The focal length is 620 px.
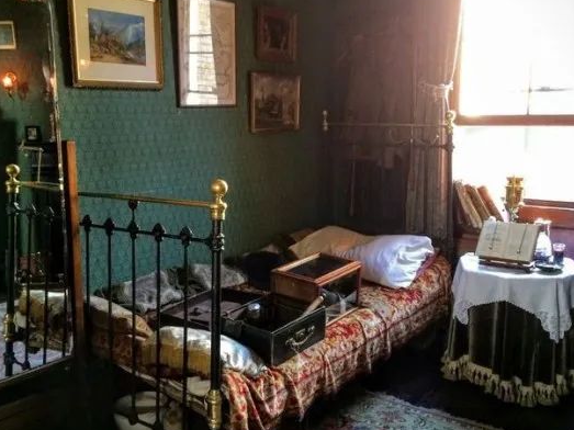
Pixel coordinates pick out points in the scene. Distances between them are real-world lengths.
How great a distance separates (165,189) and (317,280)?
3.25 feet

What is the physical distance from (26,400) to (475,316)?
2.22 m

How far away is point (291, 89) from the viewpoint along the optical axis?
4166 mm

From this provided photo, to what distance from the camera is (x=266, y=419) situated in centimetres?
247

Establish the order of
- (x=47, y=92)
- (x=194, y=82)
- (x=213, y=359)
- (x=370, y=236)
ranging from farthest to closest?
(x=370, y=236) → (x=194, y=82) → (x=47, y=92) → (x=213, y=359)

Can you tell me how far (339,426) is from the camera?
9.68 feet

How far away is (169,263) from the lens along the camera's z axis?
342 cm

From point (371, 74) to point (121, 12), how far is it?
190 centimetres

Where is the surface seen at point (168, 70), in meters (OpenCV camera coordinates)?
(-0.63, -0.77, 3.29)

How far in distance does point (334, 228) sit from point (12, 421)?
2329 millimetres

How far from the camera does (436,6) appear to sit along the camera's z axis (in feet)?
12.9

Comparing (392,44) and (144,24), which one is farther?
(392,44)

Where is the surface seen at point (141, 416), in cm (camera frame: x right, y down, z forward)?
(-65, 90, 275)

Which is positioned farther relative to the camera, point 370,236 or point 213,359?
point 370,236

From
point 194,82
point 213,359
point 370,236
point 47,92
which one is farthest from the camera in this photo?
point 370,236

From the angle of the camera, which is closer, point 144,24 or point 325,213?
point 144,24

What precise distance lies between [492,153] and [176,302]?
2329 millimetres

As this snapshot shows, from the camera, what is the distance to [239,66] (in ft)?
12.4

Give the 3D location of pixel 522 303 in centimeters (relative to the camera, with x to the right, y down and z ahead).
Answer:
(118, 44, 311)

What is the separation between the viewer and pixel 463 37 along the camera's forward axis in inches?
157

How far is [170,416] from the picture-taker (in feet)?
8.63

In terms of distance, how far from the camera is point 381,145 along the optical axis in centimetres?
428

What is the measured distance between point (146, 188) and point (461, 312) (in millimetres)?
1786
